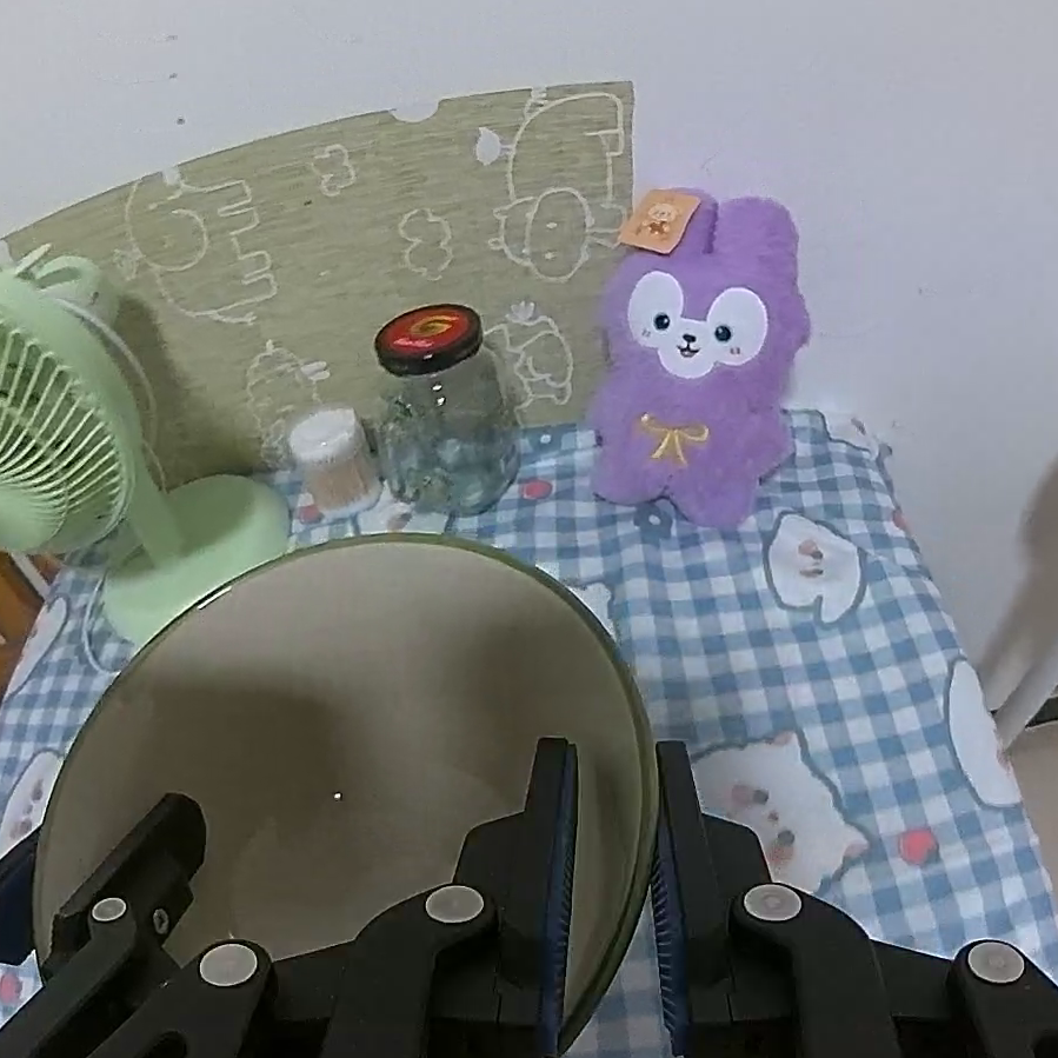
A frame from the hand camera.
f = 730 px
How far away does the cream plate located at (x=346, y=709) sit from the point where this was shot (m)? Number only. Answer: 0.167
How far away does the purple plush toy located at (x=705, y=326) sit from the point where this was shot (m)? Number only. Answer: 0.428
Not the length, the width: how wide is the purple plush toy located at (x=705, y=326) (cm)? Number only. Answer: 11.8
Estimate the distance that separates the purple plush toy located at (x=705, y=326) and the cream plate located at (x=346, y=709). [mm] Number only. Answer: 345
